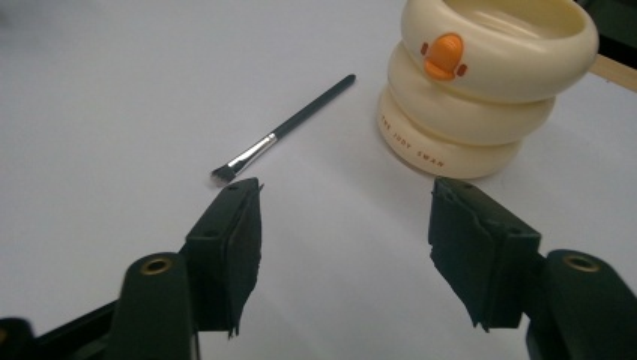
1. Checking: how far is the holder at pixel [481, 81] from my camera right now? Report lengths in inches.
6.3
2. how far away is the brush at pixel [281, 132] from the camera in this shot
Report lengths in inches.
9.3
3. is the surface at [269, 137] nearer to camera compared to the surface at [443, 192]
No
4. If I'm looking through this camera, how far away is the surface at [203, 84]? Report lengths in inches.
10.4
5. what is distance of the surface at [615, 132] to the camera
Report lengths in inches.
10.8
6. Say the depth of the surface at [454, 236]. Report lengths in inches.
3.4
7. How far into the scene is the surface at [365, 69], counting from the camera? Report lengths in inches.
11.7
